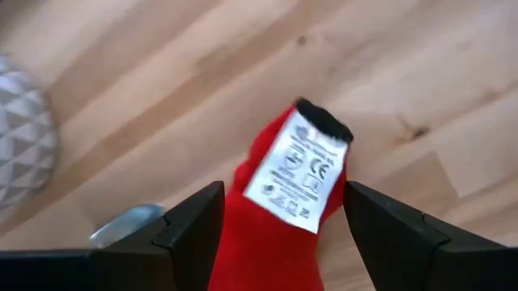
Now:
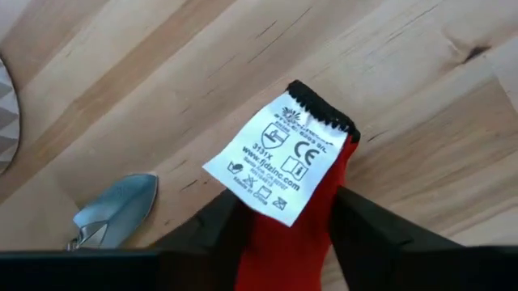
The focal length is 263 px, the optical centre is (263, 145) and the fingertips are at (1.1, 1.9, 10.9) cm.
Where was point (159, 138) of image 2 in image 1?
[168, 177]
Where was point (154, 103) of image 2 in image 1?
[166, 150]
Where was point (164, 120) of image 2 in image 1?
[173, 163]
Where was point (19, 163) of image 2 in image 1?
[49, 187]
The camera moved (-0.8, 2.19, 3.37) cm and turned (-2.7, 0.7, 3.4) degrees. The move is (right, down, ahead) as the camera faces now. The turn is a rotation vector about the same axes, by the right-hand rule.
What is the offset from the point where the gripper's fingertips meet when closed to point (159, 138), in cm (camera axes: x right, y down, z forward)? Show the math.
In image 1: (168, 177)
Lens distortion: small
With the camera's turn undone = (168, 177) rotated by (2.7, -0.7, -3.4) degrees = (167, 170)
Parallax in y = 170 − 138 = 32 px
Pixels from centre = 170 − 145 = 25 px
Depth = (focal length × move down − pixels from centre × move ahead) ÷ parallax = (263 × 2.19 − 25 × 3.37) ÷ 32 = (575.97 − 84.25) ÷ 32 = 491.72 ÷ 32 = 15.4 cm
Right of the camera = (x − centre x) × depth ÷ focal length = (159 − 263) × 15.4 ÷ 263 = -6.1 cm
Down from the camera = (y − centre y) × depth ÷ focal length = (138 − 145) × 15.4 ÷ 263 = -0.4 cm
From the fingertips = (right, down, depth) − fingertips = (-6.1, -0.4, 15.4) − (1.1, 1.9, 10.9) = (-7.2, -2.3, 4.5) cm
Would the fingertips close on that exact spot? no
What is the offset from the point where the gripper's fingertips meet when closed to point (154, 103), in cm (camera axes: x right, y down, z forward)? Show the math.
In image 1: (166, 150)
Lens distortion: small
With the camera's turn undone = (166, 150) rotated by (2.7, -0.7, -3.4) degrees = (162, 143)
Parallax in y = 143 − 103 = 40 px
Pixels from centre = 143 − 145 = -2 px
Depth = (focal length × move down − pixels from centre × move ahead) ÷ parallax = (263 × 2.19 − (-2) × 3.37) ÷ 40 = (575.97 − (-6.74)) ÷ 40 = 582.71 ÷ 40 = 14.6 cm
Right of the camera = (x − centre x) × depth ÷ focal length = (154 − 263) × 14.6 ÷ 263 = -6.1 cm
Down from the camera = (y − centre y) × depth ÷ focal length = (103 − 145) × 14.6 ÷ 263 = -2.3 cm
From the fingertips = (right, down, depth) − fingertips = (-6.1, -2.3, 14.6) − (1.1, 1.9, 10.9) = (-7.2, -4.2, 3.7) cm
Would the fingertips close on that exact spot? no
